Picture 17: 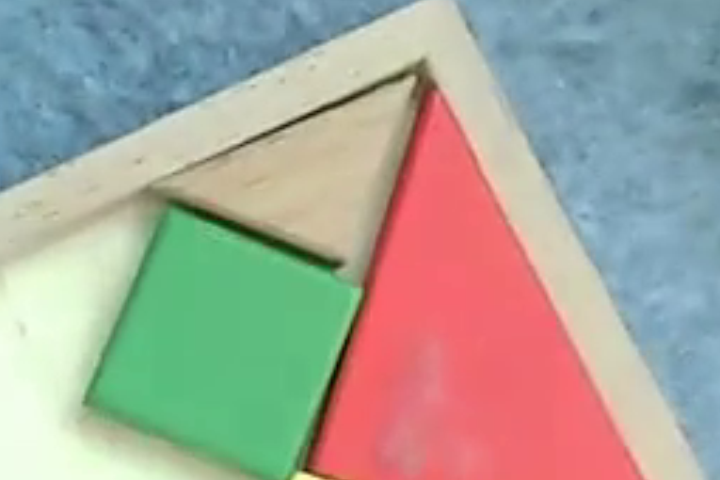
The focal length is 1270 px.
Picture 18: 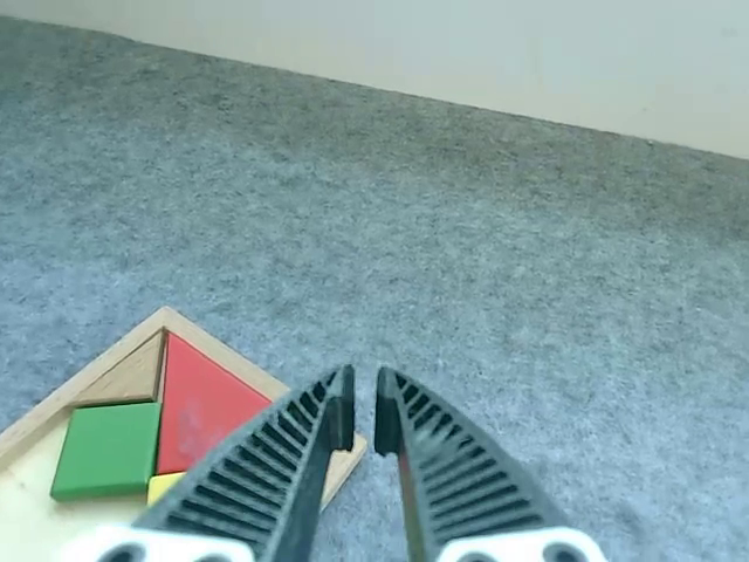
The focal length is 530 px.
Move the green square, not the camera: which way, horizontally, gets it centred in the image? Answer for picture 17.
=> Right.
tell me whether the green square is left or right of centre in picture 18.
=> Left.
